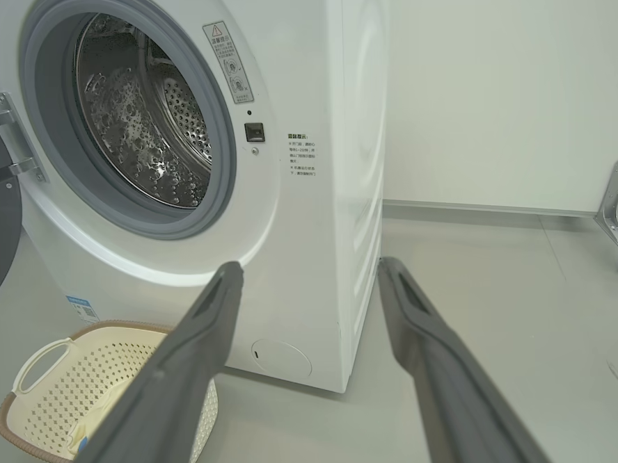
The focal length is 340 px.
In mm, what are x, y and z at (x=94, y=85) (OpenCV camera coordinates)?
(-332, -226, 528)

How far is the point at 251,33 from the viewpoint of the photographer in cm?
31.1

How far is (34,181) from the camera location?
537 mm

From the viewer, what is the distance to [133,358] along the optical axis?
62.8 cm

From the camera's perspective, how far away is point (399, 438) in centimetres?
53.6

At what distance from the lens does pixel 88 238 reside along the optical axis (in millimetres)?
579

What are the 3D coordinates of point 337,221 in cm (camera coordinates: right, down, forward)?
(3.3, -1.1, 40.0)

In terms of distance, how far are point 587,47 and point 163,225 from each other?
0.951m

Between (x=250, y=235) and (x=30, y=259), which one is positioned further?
(x=30, y=259)

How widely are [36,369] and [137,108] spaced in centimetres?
45.4

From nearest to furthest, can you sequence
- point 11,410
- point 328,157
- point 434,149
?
point 328,157 → point 11,410 → point 434,149

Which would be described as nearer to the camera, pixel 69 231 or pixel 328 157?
pixel 328 157

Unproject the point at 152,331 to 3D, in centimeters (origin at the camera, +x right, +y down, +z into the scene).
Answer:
(-26.6, 17.0, 59.4)

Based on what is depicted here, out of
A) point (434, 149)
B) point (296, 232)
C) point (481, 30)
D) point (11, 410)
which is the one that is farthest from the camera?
point (434, 149)

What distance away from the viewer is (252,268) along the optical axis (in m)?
0.474

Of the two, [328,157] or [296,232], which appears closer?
[328,157]

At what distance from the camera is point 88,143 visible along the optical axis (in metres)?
0.523

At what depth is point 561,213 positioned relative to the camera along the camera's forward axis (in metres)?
0.953

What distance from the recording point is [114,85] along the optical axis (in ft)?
1.822

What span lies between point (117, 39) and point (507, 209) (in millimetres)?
1006

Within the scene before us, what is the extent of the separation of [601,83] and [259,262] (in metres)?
0.884

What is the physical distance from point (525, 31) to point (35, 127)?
3.156 feet

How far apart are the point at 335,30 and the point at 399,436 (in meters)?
0.561
